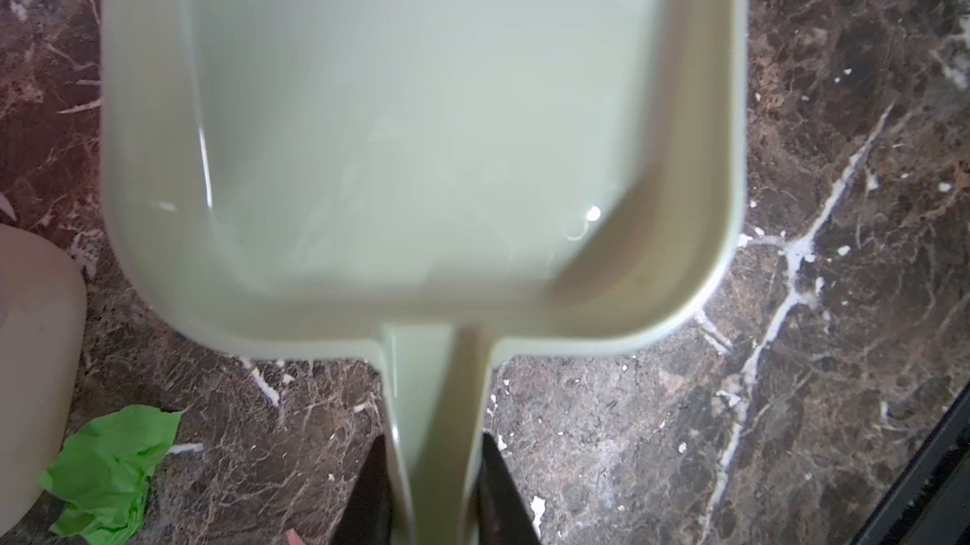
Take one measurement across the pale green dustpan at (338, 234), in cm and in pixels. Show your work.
Physical size ≈ 10.9 cm
Edge pixels: (109, 234), (737, 234)
Size in the image = 737 - 109 = 628 px
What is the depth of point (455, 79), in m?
0.09
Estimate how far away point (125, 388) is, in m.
0.27
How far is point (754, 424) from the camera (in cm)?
23.8
